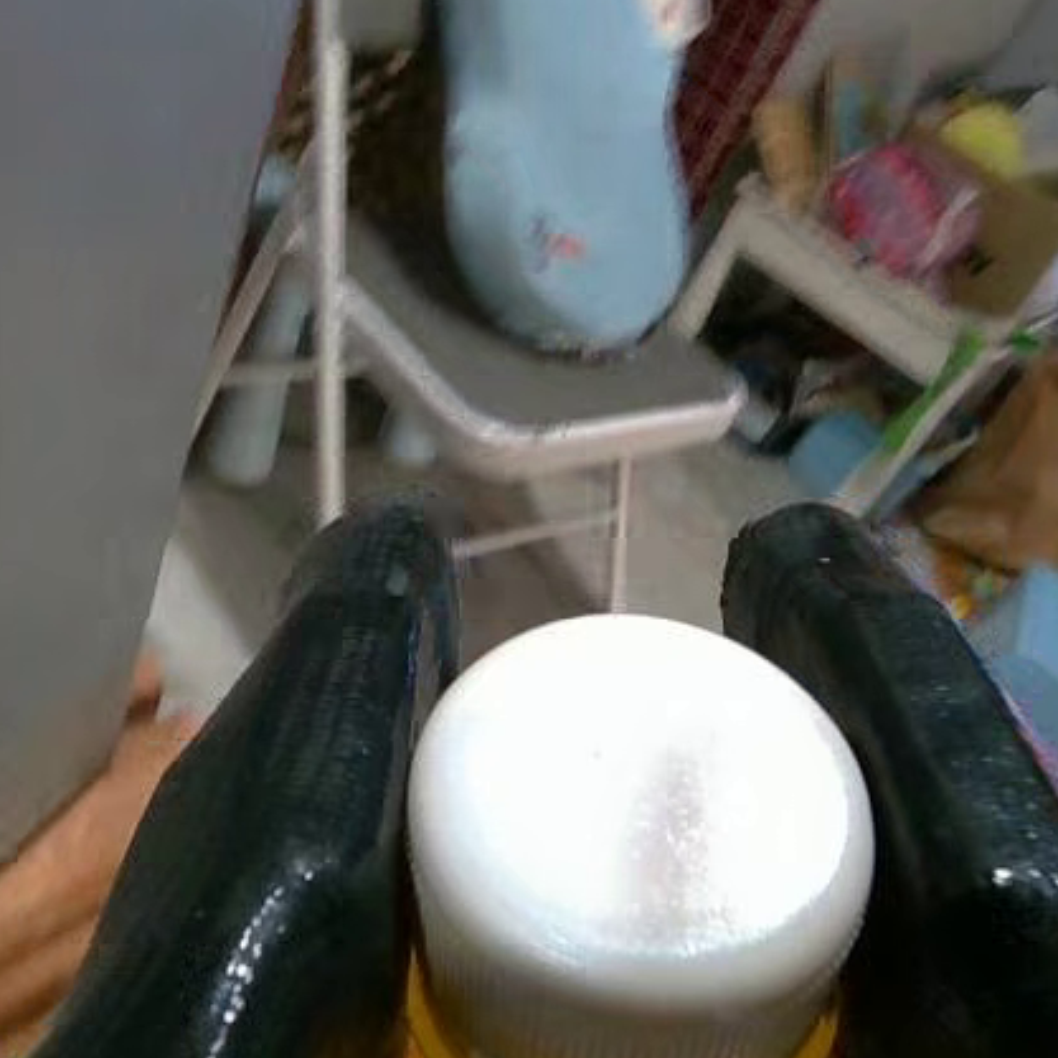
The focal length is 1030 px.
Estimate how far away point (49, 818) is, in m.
0.72
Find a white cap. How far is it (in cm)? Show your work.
Position in the image: (643, 813)
Edges: (414, 861), (871, 861)
Apparent span = 871 - 414 = 457 px
Actual span: about 2.7 cm
Depth = focal length * actual span / apparent span = 1030 * 2.7 / 457 = 6.1 cm
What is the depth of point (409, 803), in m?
0.07
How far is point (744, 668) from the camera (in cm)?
7.0
